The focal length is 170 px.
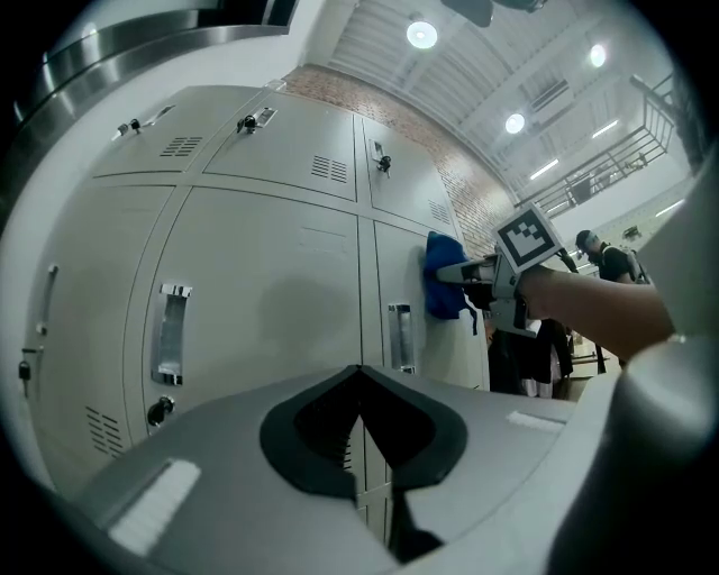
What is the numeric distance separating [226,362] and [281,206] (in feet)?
0.694

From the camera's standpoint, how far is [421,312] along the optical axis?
270mm

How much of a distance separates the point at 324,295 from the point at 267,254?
8.8cm

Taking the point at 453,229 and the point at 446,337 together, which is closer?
the point at 446,337

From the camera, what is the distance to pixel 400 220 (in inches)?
12.44

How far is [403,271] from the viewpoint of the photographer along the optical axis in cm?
27.9

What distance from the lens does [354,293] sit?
22.8cm

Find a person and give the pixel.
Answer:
[607,259]

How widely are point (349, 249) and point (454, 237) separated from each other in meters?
0.307

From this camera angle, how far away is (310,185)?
0.251 meters

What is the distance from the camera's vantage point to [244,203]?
0.641ft

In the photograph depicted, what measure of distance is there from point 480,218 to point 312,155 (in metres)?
2.318

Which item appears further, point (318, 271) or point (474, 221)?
point (474, 221)

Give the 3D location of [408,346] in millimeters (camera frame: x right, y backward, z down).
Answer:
(73, -240, 90)

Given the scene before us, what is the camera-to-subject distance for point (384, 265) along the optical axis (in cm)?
26.5

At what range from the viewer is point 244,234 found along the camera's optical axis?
0.611ft

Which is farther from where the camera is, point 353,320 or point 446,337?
point 446,337

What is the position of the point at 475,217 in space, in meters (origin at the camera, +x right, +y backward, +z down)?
(1.408, -1.745, -0.838)
